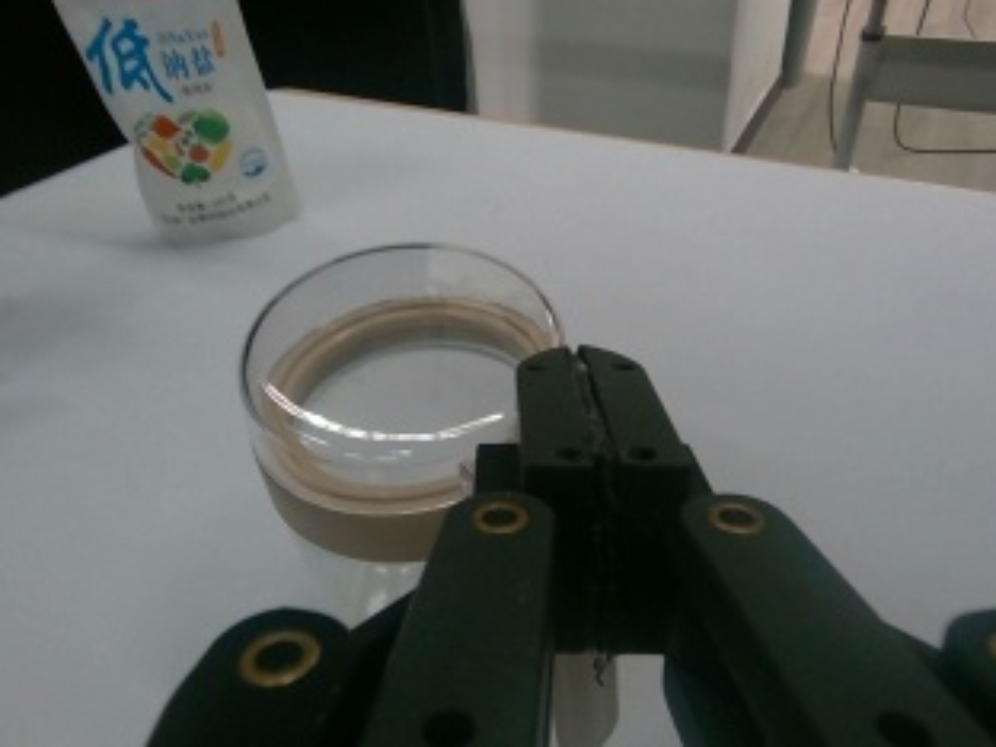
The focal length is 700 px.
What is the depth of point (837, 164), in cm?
170.8
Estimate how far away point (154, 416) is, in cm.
31.0
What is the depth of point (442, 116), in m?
0.58
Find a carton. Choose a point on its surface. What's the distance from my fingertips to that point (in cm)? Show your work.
Where the fingertips would meet: pixel (570, 403), depth ≈ 11.2 cm
Carton: pixel (183, 113), depth ≈ 38.0 cm
Forward = object depth − fingertip depth = 38.0 − 11.2 = 26.8 cm
Right of the fingertips ≈ -19.2 cm
Down from the fingertips ≈ -14.4 cm
Distance = √(forward² + right² + down²) = √(26.8² + (-19.2)² + (-14.4)²) = 36.0 cm
